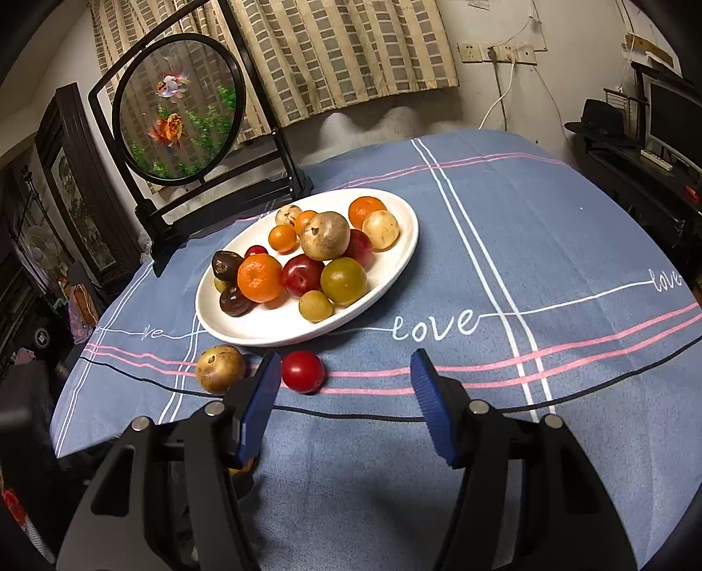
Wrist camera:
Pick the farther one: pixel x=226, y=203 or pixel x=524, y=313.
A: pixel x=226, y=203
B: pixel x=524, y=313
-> A
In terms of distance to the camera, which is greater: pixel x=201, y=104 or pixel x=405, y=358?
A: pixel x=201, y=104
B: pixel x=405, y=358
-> A
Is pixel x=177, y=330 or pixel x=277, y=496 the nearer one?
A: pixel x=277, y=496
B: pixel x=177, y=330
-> A
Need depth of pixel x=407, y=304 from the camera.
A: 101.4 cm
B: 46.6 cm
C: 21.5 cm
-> C
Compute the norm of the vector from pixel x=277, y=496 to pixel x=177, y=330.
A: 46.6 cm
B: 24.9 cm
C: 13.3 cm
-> B
